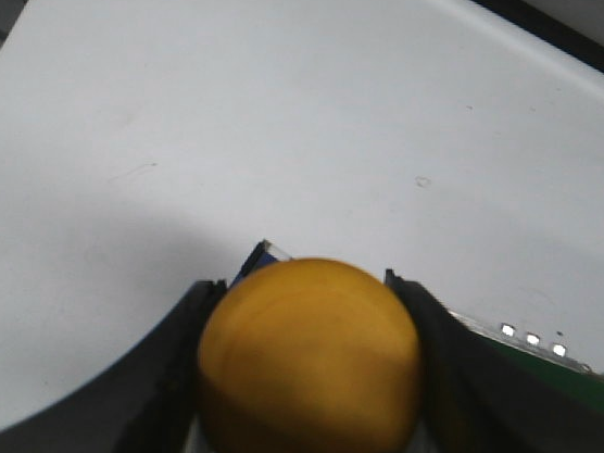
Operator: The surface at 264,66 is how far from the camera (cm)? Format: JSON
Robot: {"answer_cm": 29.7}
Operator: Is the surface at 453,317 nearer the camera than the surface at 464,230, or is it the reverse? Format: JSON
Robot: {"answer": "surface at 453,317"}
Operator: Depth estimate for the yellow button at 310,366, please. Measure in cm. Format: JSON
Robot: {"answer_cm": 9.1}
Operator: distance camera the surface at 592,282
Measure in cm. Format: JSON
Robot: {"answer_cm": 33.6}
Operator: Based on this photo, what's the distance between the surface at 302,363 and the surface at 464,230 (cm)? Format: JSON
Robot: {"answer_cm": 24.8}
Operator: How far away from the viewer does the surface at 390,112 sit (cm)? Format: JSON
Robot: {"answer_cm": 31.3}
